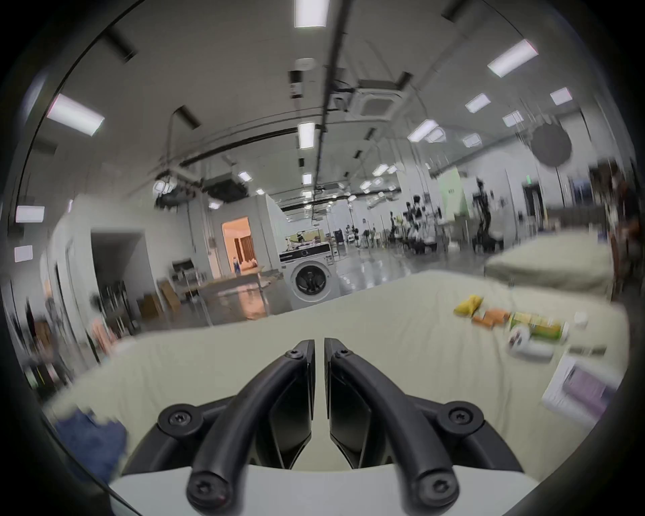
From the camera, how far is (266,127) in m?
5.115

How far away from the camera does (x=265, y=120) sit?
489.4 centimetres

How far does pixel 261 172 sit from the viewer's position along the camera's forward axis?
28.159ft

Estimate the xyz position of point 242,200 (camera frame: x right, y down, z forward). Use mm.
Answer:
(-3067, -2220, 6668)

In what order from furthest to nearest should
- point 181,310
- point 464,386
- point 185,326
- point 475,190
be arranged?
point 181,310 → point 475,190 → point 185,326 → point 464,386

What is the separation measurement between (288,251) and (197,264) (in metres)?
5.660

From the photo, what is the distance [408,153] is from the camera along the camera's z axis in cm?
621.8

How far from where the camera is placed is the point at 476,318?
427mm

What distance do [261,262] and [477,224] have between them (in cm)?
709.3

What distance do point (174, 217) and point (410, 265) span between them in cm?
745.5

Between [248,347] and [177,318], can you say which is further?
[177,318]

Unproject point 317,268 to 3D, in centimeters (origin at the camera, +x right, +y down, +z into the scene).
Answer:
(-5.9, 12.0, 220.3)

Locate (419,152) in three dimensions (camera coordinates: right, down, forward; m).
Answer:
(3.808, -4.186, 6.186)

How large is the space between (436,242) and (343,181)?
18.151 ft

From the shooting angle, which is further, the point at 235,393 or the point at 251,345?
the point at 251,345

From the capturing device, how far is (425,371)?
33.7 cm

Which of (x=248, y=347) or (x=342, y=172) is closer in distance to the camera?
(x=248, y=347)

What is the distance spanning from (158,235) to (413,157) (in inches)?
369.21

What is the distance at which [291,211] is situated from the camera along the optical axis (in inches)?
336.80

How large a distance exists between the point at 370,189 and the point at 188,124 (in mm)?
7873

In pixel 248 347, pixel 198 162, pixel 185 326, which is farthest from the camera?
pixel 198 162

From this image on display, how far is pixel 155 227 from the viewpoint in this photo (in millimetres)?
4320

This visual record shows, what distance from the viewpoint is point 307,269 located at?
2.216m
